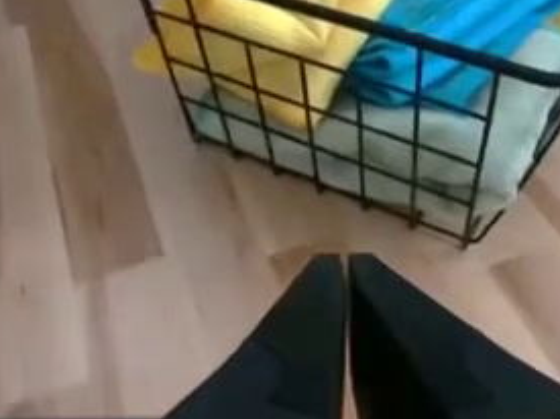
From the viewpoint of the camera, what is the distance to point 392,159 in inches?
11.58

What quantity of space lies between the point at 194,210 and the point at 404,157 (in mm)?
108

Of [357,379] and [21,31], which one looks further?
[21,31]

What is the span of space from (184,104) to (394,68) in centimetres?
11.6

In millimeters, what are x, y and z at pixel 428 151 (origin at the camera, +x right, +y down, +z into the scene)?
(63, -25, 276)

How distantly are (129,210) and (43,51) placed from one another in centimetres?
15.7

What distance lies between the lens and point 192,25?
277 mm

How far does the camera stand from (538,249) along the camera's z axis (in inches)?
12.13

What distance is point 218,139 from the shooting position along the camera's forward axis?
355 millimetres

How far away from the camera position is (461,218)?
0.318 meters

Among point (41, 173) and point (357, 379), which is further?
point (41, 173)

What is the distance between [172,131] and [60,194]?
0.070 meters

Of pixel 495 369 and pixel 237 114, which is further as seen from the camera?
pixel 237 114

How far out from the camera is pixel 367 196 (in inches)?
12.95

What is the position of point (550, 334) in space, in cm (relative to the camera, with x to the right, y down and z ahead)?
(11.4, 5.2, 28.0)

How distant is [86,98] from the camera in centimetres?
39.0

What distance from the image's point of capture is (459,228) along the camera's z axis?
0.316m

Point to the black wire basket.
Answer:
(296, 15)
